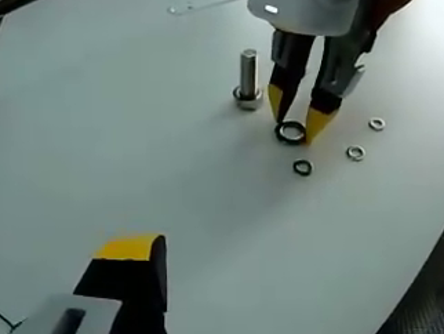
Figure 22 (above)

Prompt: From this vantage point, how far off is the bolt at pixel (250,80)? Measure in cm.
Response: The depth is 30.2 centimetres.

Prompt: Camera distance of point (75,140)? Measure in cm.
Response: I'd estimate 31.0 centimetres.

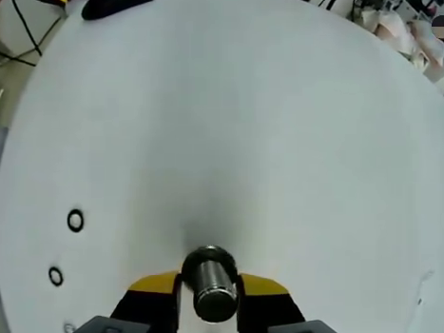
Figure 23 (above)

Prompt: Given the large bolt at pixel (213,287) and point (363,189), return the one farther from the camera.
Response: Point (363,189) is deeper.

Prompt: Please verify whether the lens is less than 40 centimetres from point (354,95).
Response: Yes

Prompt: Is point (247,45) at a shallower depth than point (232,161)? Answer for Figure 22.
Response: No

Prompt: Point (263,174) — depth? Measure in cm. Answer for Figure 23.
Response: The camera is 15.2 centimetres from point (263,174).

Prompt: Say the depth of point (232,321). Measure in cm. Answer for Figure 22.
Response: It's 18.6 centimetres away.

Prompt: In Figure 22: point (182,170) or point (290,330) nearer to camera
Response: Point (290,330) is closer to the camera.

